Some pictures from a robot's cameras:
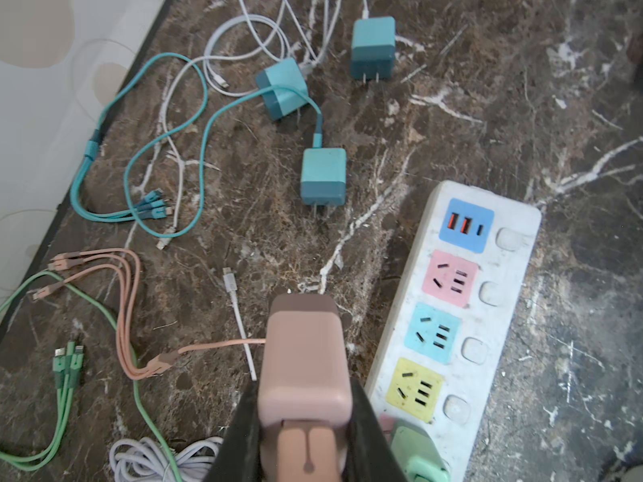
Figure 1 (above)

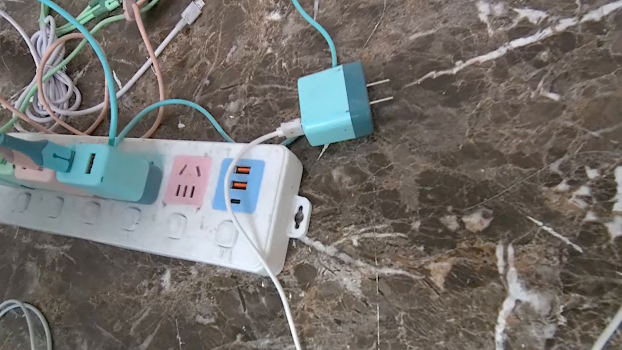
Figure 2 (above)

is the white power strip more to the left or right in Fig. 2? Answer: left
